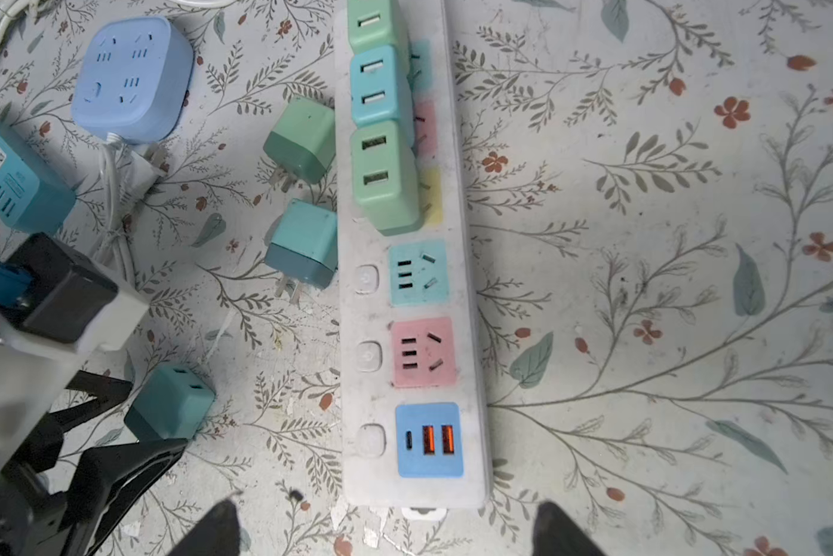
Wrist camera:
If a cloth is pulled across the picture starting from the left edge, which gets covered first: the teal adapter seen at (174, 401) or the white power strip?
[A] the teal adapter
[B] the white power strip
A
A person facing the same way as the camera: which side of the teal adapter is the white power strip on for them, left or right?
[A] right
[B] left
A
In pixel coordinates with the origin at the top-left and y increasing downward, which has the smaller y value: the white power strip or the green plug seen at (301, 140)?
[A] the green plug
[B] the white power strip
A
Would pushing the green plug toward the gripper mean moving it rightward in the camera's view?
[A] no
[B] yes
B
